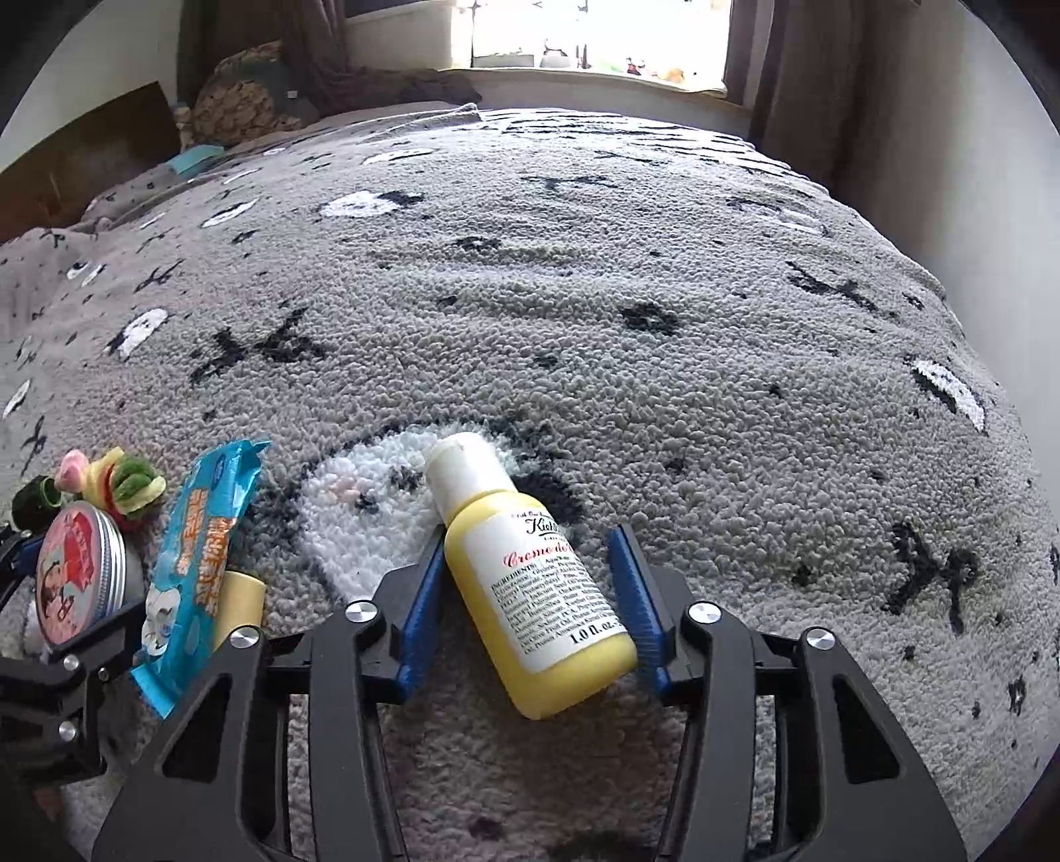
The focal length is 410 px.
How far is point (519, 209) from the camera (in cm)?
27.1
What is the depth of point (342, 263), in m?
0.227
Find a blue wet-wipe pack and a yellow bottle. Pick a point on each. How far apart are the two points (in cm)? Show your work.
Blue wet-wipe pack: at (215, 498), depth ≈ 10.1 cm
Yellow bottle: at (557, 644), depth ≈ 7.5 cm
Offset across the image ≈ 10.8 cm
Depth offset = 10.1 - 7.5 = 2.6 cm
Distance = √(offset across the image² + depth offset²) = √(10.8² + 2.6²) = 11.1 cm
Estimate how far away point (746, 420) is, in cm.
14.9
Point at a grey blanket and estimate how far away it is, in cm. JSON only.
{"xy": [686, 345], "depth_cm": 17.5}
